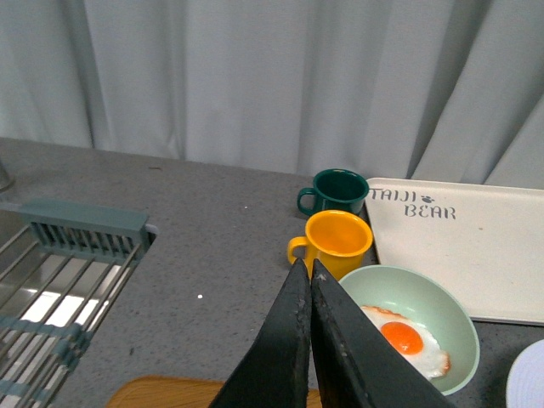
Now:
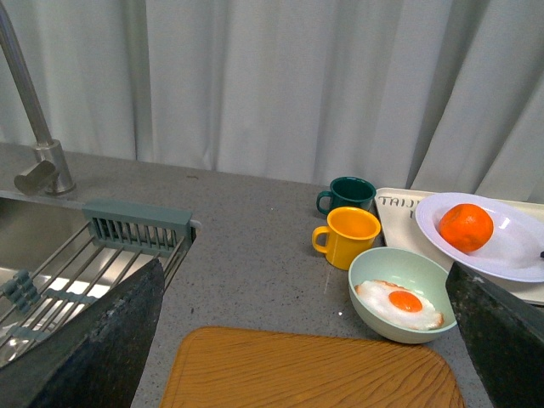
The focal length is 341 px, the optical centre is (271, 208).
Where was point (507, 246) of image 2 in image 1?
[526, 252]
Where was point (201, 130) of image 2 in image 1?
[162, 113]
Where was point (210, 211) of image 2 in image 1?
[171, 212]
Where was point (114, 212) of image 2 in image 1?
[55, 216]
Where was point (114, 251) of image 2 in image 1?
[62, 258]
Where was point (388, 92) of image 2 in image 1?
[384, 63]
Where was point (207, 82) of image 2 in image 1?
[165, 54]
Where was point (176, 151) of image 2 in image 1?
[136, 138]
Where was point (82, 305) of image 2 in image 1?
[14, 332]
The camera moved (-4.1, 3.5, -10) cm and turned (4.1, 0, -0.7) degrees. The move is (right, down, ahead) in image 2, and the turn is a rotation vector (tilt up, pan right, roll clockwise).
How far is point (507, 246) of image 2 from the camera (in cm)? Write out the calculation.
In image 1: (526, 252)
Lens distortion: small
With the camera's turn undone = (526, 252) rotated by (-4.1, 0, 0.7) degrees = (528, 280)
Disparity in y = 280 - 246 = 34 px
Pixels from centre = 280 - 208 = 72 px
Depth = (focal length * move down - pixels from centre * move ahead) / disparity = (341 * 3.5 - 72 * (-10)) / 34 = (1193.5 - (-720)) / 34 = 1913.5 / 34 = 56.3 cm
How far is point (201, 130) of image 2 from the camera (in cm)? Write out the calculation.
In image 1: (162, 113)
Lens distortion: small
With the camera's turn undone = (162, 113) rotated by (-4.1, 0, 0.7) degrees = (165, 138)
Disparity in x = 165 - 201 = -36 px
Pixels from centre = 165 - 271 = -106 px
Depth = (focal length * move right - pixels from centre * move ahead) / disparity = (341 * (-4.1) - (-106) * (-10)) / (-36) = (-1398.1 - 1060) / (-36) = -2458.1 / (-36) = 68.3 cm
